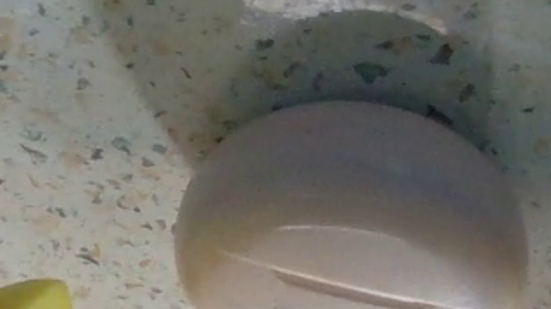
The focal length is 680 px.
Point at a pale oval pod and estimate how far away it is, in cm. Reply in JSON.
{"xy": [351, 244], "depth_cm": 7.9}
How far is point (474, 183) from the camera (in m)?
0.083
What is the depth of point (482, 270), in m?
0.081
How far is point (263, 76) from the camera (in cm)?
9.4
